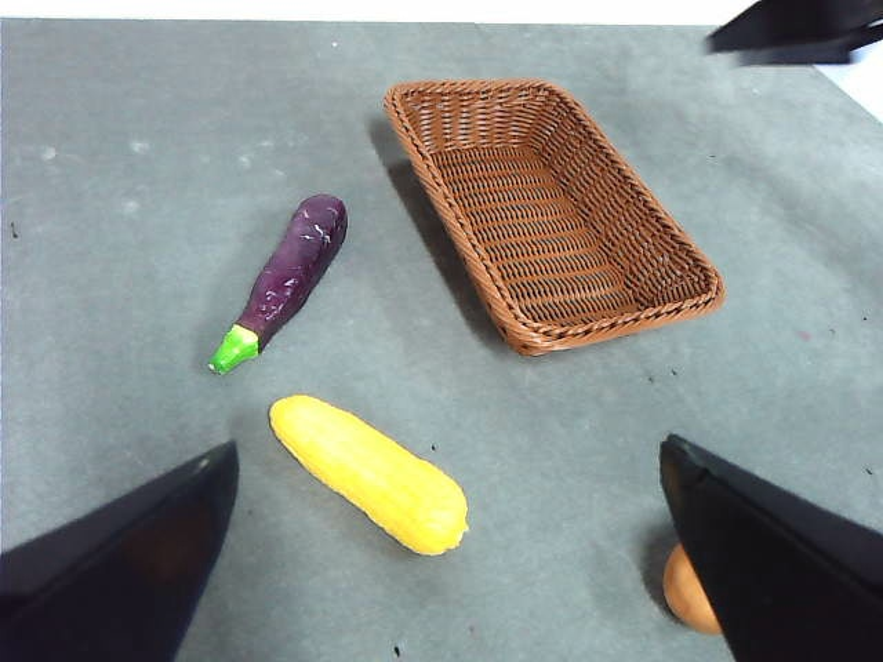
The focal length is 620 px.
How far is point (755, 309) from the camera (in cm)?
57.9
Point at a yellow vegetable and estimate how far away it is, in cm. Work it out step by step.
Position in the image: (411, 499)
Edges: (281, 398), (460, 537)
Size in pixels = √((460 − 281)² + (537 − 398)²) = 227 px
Real size ≈ 13.3 cm
Depth = focal length × real size / size in pixels = 620 × 13.3 / 227 = 36.3 cm
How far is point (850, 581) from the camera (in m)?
0.080
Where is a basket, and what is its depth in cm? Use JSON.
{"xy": [571, 251], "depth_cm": 55.5}
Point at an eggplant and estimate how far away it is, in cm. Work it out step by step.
Position in the image: (311, 242)
Edges: (260, 276), (304, 301)
Size in pixels = √((304 − 260)² + (301 − 276)²) = 51 px
Real size ≈ 3.4 cm
Depth = focal length × real size / size in pixels = 620 × 3.4 / 51 = 41.3 cm
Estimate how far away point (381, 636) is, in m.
0.336
